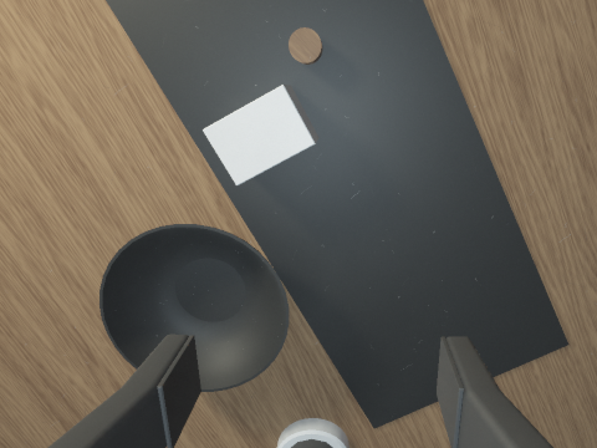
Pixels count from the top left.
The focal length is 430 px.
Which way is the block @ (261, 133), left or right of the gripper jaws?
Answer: That's left.
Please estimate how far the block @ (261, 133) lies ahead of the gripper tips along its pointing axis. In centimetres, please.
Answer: 25.6 centimetres more.
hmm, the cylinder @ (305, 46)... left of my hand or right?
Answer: It's left for the cylinder @ (305, 46).
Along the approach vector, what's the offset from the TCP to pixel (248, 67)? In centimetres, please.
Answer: That'd be 31.1 centimetres.
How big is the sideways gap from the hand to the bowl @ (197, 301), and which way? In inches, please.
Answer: I'd say 6.2 inches left.
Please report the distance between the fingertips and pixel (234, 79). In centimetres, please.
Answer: 33.8 centimetres, roughly.
